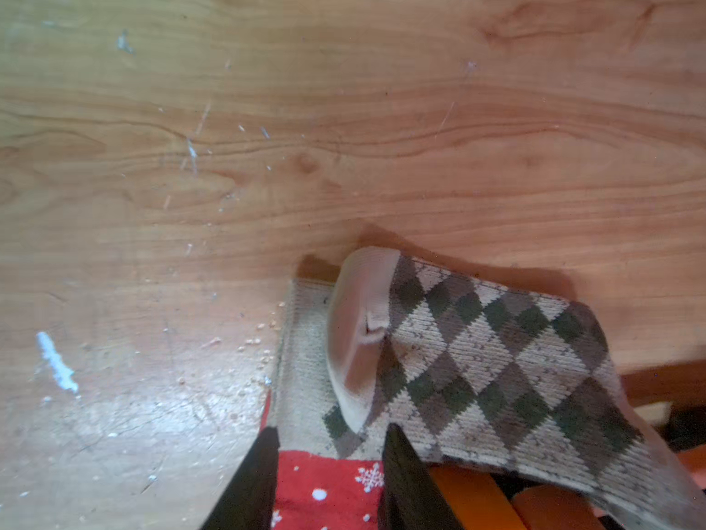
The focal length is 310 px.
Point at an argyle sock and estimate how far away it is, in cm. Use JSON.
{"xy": [477, 362], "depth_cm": 14.1}
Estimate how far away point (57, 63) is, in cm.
11.5
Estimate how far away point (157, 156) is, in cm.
12.4
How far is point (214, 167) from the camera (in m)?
0.13
